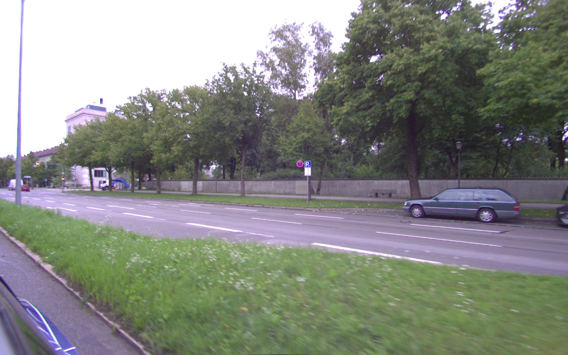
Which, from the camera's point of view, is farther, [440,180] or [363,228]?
[440,180]

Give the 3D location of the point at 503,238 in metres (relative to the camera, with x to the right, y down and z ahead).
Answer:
(6.17, 1.66, 8.13)

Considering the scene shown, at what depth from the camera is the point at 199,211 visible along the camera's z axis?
693 inches

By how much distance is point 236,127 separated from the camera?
94.7ft

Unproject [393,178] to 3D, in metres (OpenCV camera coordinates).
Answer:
(12.13, 0.16, 31.35)

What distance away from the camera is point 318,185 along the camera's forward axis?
105 ft

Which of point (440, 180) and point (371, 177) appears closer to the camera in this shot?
point (440, 180)

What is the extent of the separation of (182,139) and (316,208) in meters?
17.0

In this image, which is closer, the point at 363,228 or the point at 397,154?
the point at 363,228

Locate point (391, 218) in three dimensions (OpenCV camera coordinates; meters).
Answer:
(5.35, 1.96, 14.12)

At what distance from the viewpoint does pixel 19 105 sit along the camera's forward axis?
1290 cm

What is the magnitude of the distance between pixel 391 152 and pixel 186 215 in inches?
1115

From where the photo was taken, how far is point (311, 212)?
1752 centimetres

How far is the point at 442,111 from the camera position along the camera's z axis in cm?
1509

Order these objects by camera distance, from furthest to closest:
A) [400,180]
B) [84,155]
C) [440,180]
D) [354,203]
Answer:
[84,155]
[400,180]
[440,180]
[354,203]

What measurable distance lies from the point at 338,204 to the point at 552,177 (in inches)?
656

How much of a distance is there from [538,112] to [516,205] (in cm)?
688

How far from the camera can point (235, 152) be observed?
3518 centimetres

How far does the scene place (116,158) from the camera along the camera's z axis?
3559 cm

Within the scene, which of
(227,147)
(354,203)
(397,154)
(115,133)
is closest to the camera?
(354,203)

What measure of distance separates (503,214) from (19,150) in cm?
2070

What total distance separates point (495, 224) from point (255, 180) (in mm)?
32304

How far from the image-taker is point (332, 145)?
2334cm
